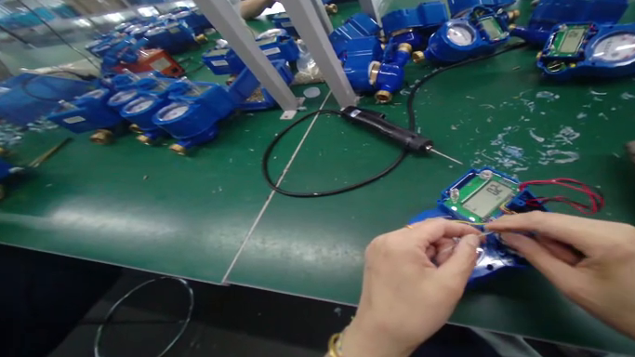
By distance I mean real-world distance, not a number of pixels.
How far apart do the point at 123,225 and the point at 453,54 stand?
71.8cm

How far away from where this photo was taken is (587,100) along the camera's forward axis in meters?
0.378

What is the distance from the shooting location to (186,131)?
0.602 m

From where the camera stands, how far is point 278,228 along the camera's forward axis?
0.450 m

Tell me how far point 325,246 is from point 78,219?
0.470 m

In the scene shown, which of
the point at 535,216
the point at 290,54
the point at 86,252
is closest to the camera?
the point at 535,216

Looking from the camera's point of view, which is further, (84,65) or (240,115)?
(84,65)

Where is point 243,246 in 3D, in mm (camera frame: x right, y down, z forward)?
(-96, 122, 455)

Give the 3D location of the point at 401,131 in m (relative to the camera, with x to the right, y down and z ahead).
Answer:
(0.130, -0.097, 0.432)

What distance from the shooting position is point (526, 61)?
0.488 metres

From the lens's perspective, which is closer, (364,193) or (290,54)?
(364,193)

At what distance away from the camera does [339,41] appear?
587mm

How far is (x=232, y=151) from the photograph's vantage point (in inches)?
23.92

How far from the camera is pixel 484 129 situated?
1.371 feet

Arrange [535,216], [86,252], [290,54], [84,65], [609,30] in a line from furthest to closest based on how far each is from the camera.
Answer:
[84,65] > [290,54] > [86,252] > [609,30] > [535,216]

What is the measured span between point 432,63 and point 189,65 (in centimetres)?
73.3

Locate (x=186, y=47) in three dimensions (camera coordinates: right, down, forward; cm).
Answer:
(-43.9, -60.3, 104.0)

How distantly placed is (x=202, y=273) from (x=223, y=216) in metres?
0.102

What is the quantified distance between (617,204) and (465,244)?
24.7cm

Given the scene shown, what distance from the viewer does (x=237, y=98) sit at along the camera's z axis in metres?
0.645

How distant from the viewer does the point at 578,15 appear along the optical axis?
39.7 centimetres

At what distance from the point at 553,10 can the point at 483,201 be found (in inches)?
21.45
